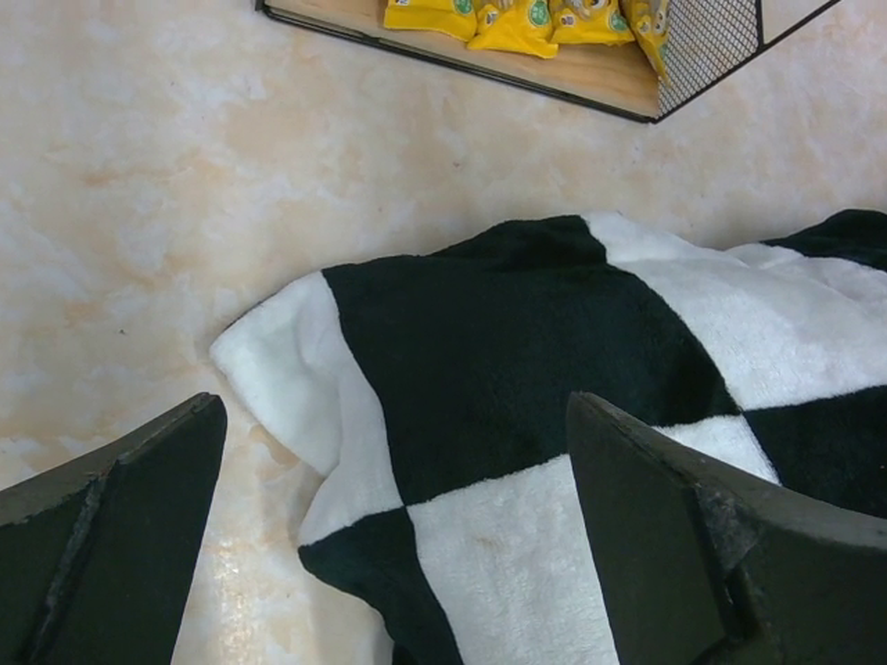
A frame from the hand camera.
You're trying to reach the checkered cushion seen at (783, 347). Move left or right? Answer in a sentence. To center on the checkered cushion seen at (783, 347), the arm must translate right.
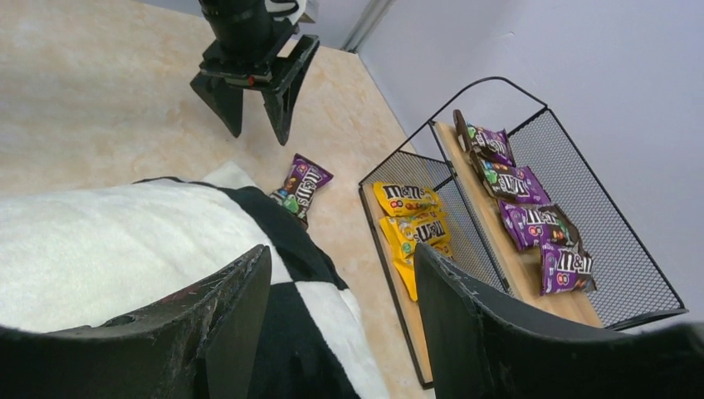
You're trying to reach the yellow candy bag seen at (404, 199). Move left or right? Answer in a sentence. To center on the yellow candy bag seen at (404, 199), the arm must translate right.
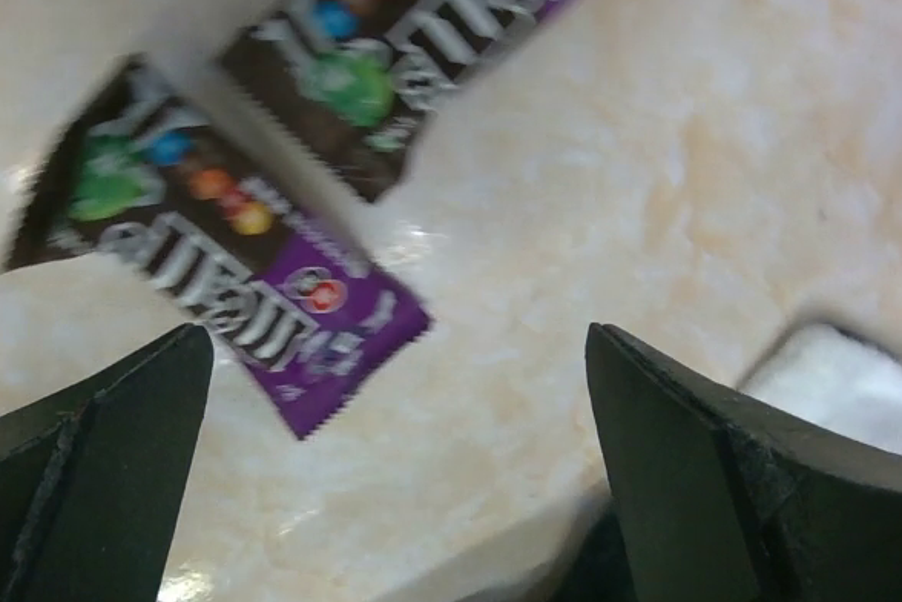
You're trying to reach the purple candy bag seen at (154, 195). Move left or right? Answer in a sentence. To center on the purple candy bag seen at (154, 195), the arm must translate left.
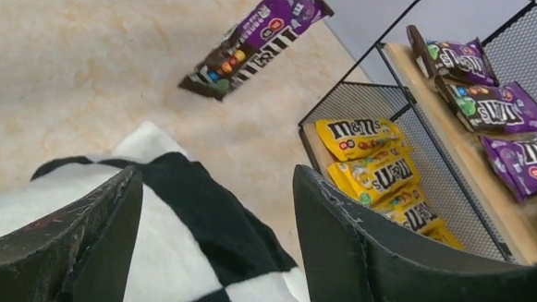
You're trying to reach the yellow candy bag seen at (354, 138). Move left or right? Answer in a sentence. To center on the yellow candy bag seen at (354, 138), the arm must translate right.
